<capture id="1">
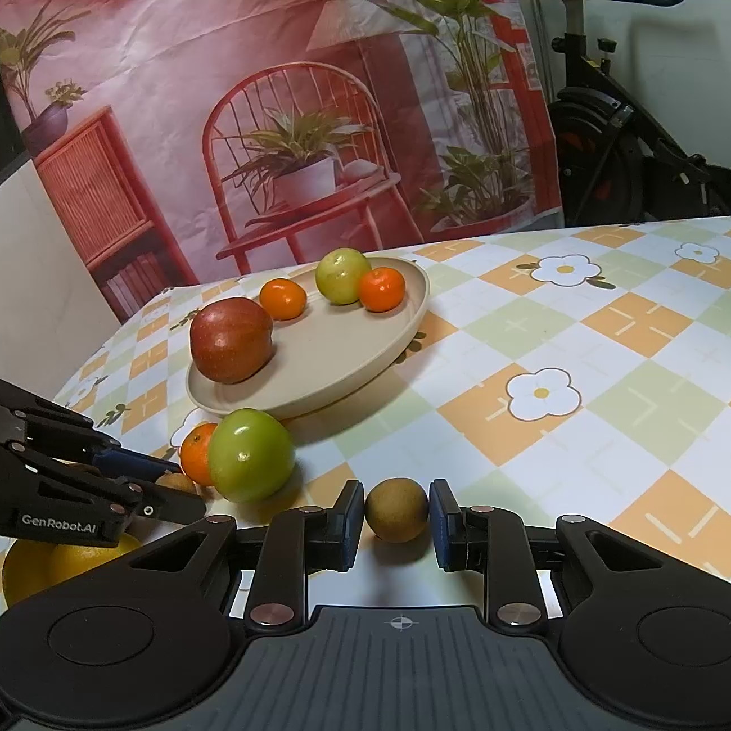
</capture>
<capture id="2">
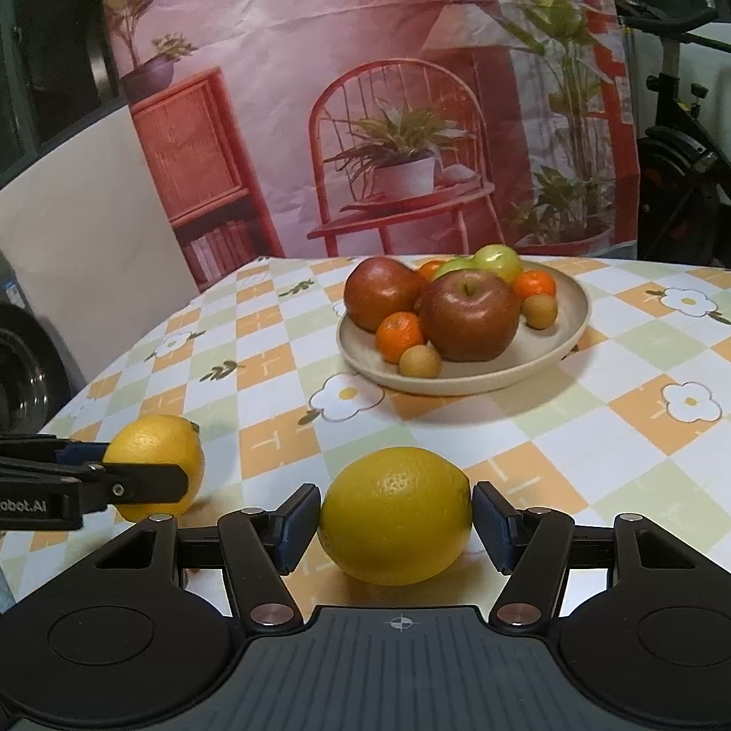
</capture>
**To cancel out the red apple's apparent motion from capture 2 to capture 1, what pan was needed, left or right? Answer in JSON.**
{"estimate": "left"}

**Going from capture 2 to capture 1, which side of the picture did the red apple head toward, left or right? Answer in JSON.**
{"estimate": "left"}

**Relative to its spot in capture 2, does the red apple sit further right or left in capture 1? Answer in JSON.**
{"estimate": "left"}

